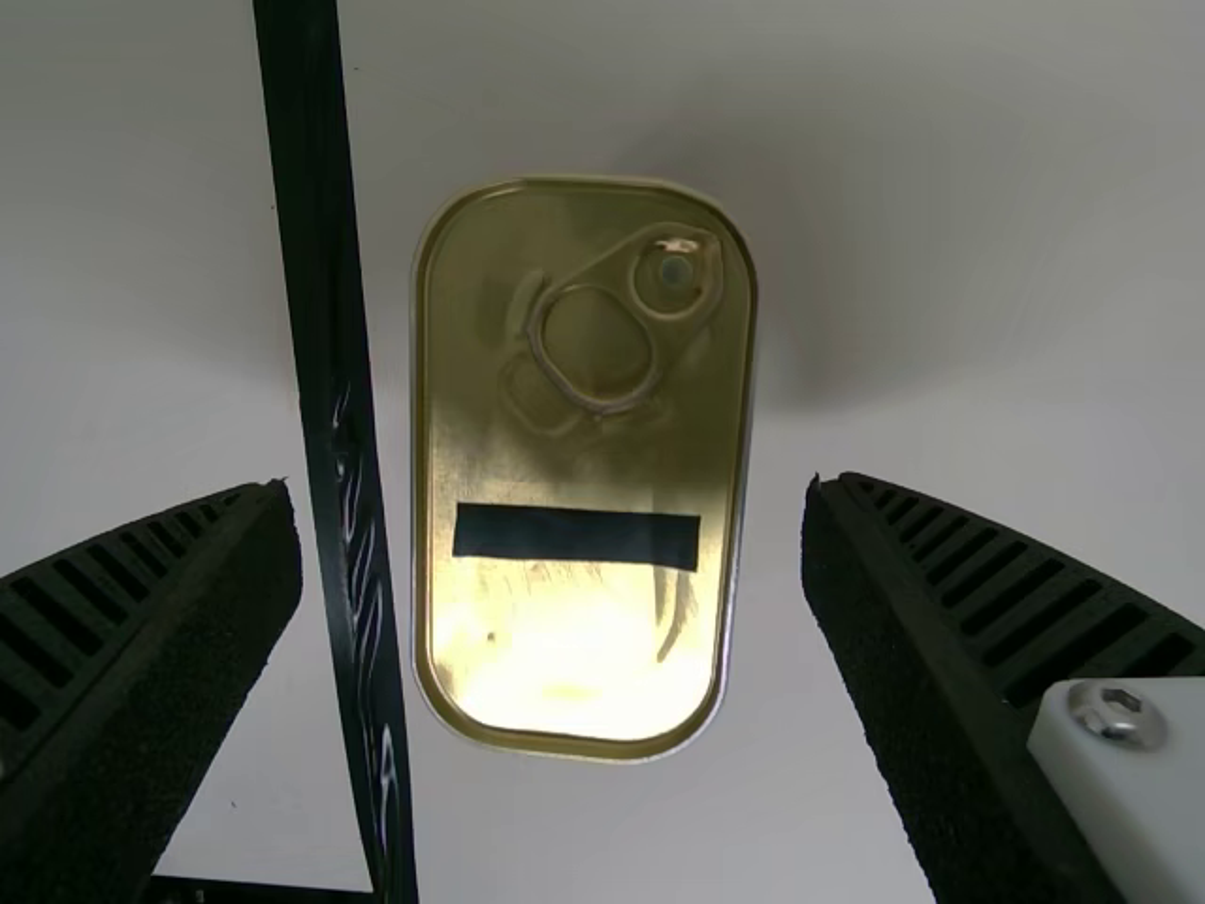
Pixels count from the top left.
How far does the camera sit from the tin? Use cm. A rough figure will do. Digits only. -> 13
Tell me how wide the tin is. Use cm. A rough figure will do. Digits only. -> 6
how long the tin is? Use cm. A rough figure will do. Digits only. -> 10
